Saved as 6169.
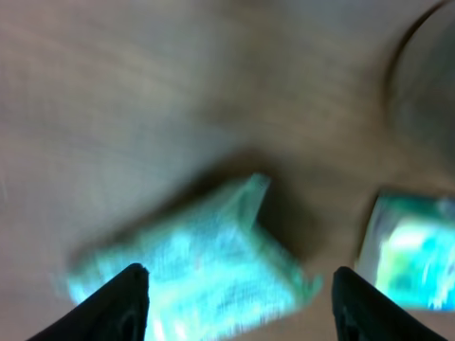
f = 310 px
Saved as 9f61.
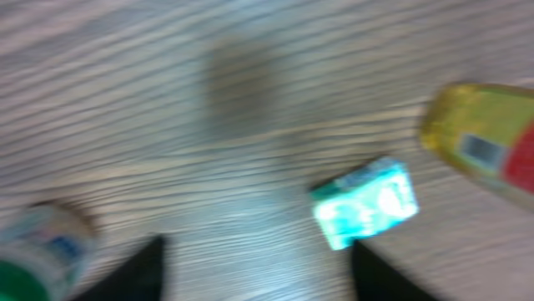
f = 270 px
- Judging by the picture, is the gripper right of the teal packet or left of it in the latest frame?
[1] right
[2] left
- [2] left
